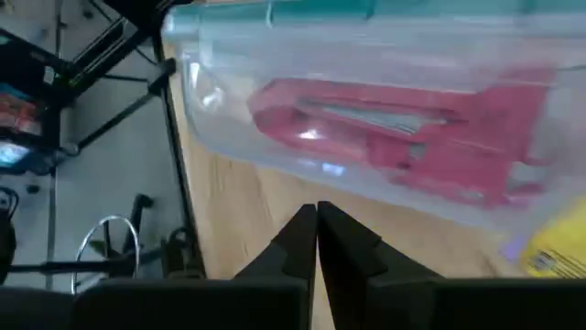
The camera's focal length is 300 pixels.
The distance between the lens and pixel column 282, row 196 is 297 millimetres.
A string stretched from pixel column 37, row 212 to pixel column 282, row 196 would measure 1836 millimetres.
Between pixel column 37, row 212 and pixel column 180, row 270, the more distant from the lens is pixel column 37, row 212.
